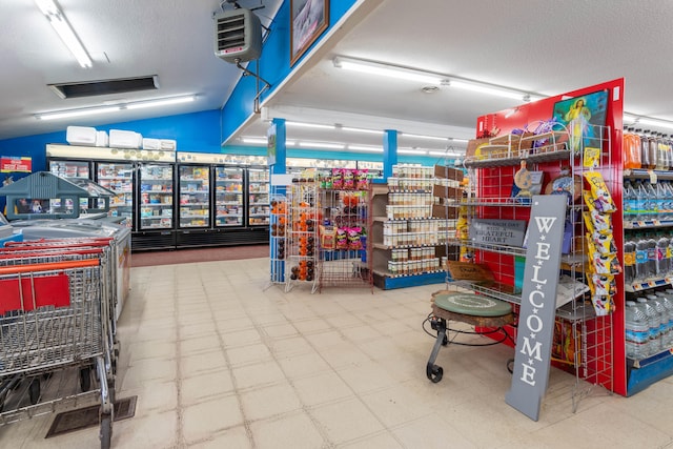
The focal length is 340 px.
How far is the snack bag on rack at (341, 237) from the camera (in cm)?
509.4
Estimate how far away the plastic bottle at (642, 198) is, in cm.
255.1
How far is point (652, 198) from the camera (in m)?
2.631
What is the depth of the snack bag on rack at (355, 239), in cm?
510.5
